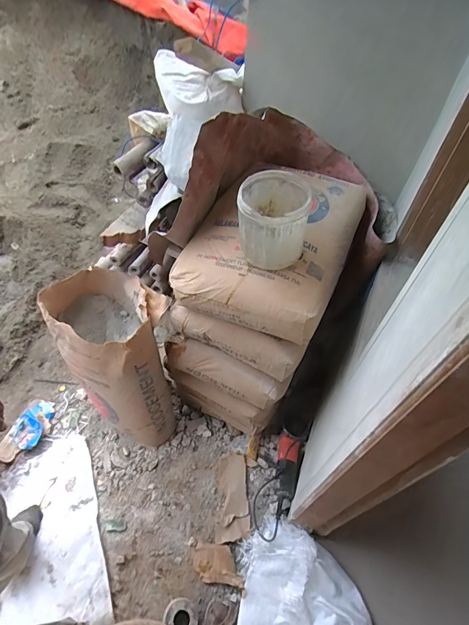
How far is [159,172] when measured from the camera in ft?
3.80

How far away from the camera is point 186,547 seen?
1.05 metres

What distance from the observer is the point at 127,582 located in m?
0.98

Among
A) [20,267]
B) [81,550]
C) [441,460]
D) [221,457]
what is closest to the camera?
[441,460]

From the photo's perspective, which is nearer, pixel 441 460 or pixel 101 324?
pixel 441 460

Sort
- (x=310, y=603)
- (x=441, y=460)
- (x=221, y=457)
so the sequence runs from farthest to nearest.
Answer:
(x=221, y=457), (x=310, y=603), (x=441, y=460)

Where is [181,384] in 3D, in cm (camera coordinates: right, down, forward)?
(-16.9, 23.0, 115.9)

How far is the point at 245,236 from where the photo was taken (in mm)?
725

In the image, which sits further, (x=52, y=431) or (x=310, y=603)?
(x=52, y=431)

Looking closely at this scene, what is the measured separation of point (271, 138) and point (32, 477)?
135.7cm

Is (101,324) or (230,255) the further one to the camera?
(101,324)

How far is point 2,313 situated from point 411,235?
5.269 feet

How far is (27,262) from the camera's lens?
165.2 cm

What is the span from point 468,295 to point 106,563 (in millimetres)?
1127

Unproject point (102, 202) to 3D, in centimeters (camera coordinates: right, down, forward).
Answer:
(-78.9, -66.0, 216.7)

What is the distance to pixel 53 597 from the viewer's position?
95.9 cm

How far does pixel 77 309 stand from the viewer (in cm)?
112.9

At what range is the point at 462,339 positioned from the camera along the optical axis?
341 millimetres

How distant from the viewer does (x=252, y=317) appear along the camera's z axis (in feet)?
2.62

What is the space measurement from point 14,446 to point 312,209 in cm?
125.1

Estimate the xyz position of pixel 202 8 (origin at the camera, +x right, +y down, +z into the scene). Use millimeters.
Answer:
(-199, -1917, 2278)

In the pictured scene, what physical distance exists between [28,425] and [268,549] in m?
0.92

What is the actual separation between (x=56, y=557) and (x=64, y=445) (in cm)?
33.9
